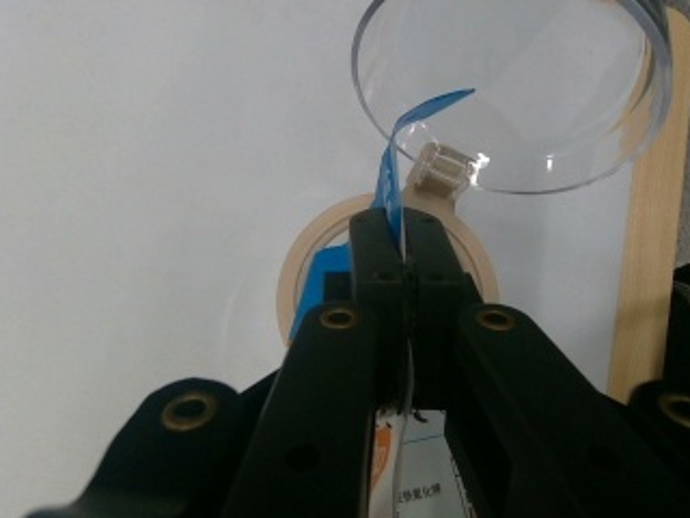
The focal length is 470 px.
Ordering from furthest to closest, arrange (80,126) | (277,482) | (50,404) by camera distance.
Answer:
(80,126) → (50,404) → (277,482)

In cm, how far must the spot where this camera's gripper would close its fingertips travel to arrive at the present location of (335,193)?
16.3

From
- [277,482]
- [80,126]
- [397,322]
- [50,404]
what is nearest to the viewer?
[277,482]

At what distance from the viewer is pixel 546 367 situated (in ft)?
0.214

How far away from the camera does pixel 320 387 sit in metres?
0.063

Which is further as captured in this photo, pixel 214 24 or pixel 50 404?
pixel 214 24

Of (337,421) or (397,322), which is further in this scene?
(397,322)

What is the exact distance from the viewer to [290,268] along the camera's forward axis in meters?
0.167

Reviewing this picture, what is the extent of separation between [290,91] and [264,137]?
0.032m

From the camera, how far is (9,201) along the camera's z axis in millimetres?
258

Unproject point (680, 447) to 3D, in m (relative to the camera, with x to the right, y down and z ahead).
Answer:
(0.041, 0.023, 0.055)

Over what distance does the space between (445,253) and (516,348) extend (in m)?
0.033

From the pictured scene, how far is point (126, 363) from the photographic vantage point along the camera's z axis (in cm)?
24.8

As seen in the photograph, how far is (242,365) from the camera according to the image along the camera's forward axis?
0.250m

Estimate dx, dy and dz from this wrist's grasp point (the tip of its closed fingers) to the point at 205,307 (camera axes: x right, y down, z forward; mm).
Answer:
(-88, 24, 143)

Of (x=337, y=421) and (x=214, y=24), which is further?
(x=214, y=24)

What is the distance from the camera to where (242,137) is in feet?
0.888

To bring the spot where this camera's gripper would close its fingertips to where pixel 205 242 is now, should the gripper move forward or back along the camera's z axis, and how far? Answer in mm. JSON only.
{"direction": "forward", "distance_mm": 149}

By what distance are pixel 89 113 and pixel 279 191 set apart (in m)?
0.116

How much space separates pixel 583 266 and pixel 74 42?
1.065 feet

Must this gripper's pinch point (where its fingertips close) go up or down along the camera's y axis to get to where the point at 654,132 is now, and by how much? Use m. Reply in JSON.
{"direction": "up", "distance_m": 0.033}

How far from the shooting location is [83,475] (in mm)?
238

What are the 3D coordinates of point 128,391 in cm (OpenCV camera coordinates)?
(-11.2, 6.9, 24.6)

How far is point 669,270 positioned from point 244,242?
0.831 feet

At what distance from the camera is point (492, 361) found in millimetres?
67

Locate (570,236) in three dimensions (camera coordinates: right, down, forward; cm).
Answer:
(13.4, -1.3, 27.2)

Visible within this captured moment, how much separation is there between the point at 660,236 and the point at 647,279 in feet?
0.098
